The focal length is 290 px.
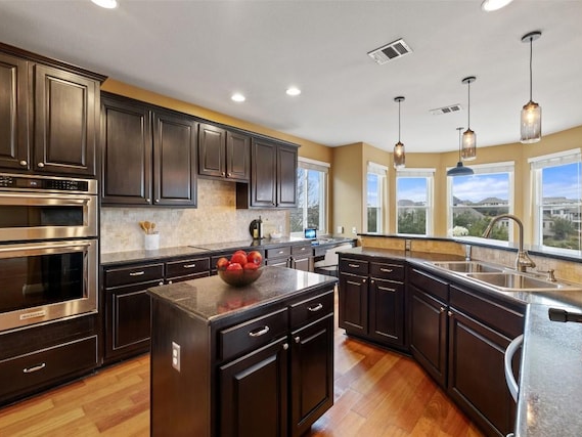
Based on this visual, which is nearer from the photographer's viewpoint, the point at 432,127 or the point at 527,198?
the point at 432,127

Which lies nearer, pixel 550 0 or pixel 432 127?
pixel 550 0

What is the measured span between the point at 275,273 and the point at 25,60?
2.34 metres

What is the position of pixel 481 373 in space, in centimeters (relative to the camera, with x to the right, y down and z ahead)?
(117, 95, 180)

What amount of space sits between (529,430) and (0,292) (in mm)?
2860

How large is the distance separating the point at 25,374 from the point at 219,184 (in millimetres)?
2673

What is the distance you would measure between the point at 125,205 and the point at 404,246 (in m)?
2.94

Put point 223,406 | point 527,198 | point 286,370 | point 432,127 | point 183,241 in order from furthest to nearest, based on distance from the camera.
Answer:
point 527,198 → point 432,127 → point 183,241 → point 286,370 → point 223,406

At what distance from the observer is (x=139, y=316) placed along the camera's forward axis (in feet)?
8.89

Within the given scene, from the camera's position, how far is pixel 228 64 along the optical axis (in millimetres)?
2677

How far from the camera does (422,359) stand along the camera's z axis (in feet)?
8.05

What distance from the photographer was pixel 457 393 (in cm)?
201

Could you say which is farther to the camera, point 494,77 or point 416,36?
point 494,77

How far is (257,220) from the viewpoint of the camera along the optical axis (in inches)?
177

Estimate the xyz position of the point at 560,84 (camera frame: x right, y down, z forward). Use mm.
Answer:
(2806, -1396, 3034)

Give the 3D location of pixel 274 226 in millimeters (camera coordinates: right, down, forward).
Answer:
(-273, 138, 4896)

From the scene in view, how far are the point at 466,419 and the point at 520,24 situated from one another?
9.00 feet

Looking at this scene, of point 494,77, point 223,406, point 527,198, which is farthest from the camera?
point 527,198

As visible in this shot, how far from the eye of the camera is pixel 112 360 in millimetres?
2575

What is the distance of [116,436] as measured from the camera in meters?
1.81

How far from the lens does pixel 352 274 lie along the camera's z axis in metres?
3.05

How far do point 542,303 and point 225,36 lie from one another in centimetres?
263

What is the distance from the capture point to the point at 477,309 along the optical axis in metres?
1.83
